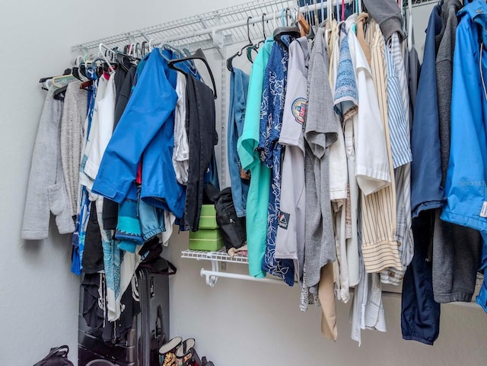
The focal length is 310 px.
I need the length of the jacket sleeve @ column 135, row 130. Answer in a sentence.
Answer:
The true length of the jacket sleeve @ column 135, row 130, not its pixel size, is 0.60 m.
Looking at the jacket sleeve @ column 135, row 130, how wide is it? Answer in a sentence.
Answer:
Width-wise, the jacket sleeve @ column 135, row 130 comes in at 0.15 m.
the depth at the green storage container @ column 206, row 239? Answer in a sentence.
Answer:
Judging by eye, the green storage container @ column 206, row 239 is 1.49 m from the camera.
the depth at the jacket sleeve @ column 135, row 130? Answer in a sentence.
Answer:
The camera sees the jacket sleeve @ column 135, row 130 at a depth of 1.27 m.
